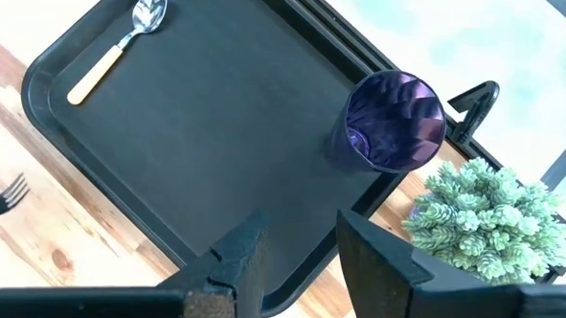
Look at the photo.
Q: If the spoon at (149, 9) were put where the plant at (482, 223) is and the plant at (482, 223) where the spoon at (149, 9) is, would the plant at (482, 223) be moving away from the camera?
A: yes
Q: Which side edge of the image, right or left, would the purple cup at (390, 127) reach first if pushed sideways along the shortest route out?
A: right
Q: In a depth visualization where nearer surfaces are drawn brighter, which would appear darker, the spoon at (149, 9) or the plant at (482, 223)?
A: the spoon
Q: Which way, left or right, would the plant at (482, 223) travel in the picture if someone kicked it straight at the purple cup at (390, 127)?
A: left
Q: In a pixel editor, which arrow, right or left, would you hold to drag a marker placed on the plant at (482, 223) over to the spoon at (149, 9)?
A: left
Q: Were the spoon at (149, 9) exchanged with an item placed at the very middle of the picture, in which direction, right or left, would the item be carried?
A: left
